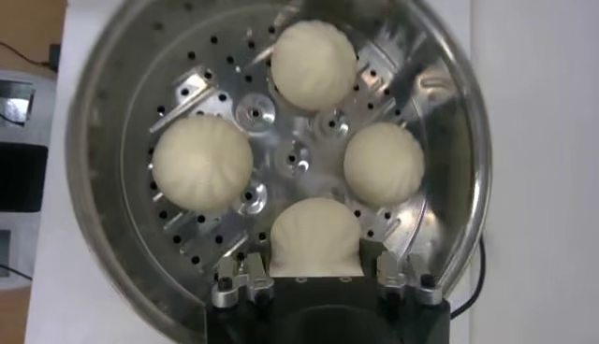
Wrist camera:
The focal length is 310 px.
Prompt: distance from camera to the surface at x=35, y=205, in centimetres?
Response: 77.2 cm

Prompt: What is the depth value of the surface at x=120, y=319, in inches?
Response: 14.5 in

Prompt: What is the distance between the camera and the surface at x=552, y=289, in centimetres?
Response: 49.3 cm

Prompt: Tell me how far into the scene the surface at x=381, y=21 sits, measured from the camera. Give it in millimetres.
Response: 271 mm

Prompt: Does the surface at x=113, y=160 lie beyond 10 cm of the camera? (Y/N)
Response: Y

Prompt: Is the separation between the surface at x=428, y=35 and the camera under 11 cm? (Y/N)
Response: N

